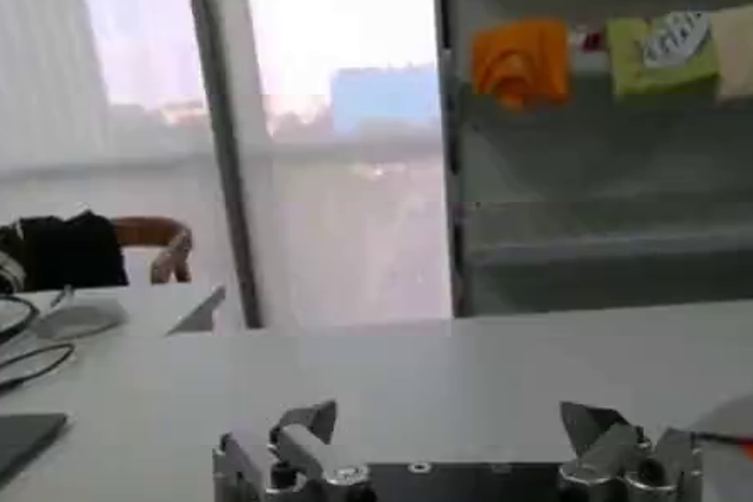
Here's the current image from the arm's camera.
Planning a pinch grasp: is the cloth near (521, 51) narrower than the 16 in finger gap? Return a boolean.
true
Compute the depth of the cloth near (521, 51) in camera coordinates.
approx. 102.4 cm
